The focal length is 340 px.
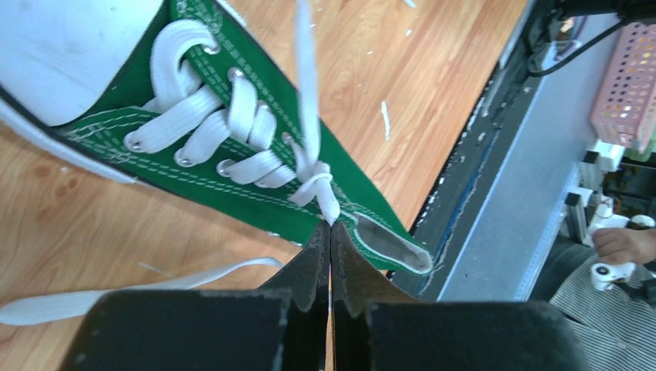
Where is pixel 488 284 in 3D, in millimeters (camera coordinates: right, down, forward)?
(252, 157, 544)

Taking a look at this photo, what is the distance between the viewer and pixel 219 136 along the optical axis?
13.1 centimetres

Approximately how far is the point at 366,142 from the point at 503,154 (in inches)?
10.48

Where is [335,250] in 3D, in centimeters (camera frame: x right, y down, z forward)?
(0.0, 2.0, 10.9)

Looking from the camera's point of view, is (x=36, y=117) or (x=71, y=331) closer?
(x=36, y=117)

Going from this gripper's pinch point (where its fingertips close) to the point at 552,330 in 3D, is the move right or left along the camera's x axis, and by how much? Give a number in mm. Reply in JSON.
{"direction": "right", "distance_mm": 23}

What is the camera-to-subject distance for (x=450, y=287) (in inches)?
17.47

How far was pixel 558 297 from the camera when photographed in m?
0.851

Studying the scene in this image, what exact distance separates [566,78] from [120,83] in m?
0.635

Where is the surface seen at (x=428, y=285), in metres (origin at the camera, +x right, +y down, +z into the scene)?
(0.112, 0.115, 0.398)

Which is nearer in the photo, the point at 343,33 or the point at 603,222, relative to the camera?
the point at 343,33

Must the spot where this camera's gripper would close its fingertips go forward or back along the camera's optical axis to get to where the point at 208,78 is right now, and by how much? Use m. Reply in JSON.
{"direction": "back", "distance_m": 0.020}

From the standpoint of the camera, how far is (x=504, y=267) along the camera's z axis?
577 mm

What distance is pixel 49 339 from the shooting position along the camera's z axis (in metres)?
0.158

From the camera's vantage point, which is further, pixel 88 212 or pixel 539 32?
pixel 539 32

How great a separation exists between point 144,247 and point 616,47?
0.902 m

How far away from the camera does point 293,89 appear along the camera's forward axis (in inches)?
6.85

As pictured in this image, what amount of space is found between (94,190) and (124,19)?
3.27 inches

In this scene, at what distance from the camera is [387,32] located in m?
0.250

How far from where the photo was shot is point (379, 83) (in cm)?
25.9

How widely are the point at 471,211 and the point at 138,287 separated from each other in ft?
1.224

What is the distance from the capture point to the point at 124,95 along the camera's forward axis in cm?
11.6

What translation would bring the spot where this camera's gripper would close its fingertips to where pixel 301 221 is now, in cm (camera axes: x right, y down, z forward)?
(-1.6, 0.0, 2.9)

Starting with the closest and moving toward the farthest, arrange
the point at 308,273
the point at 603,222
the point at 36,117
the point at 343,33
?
1. the point at 308,273
2. the point at 36,117
3. the point at 343,33
4. the point at 603,222

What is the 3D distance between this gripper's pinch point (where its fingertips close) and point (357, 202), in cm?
5.7

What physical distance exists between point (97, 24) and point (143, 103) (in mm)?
27

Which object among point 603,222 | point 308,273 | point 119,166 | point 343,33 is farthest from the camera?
point 603,222
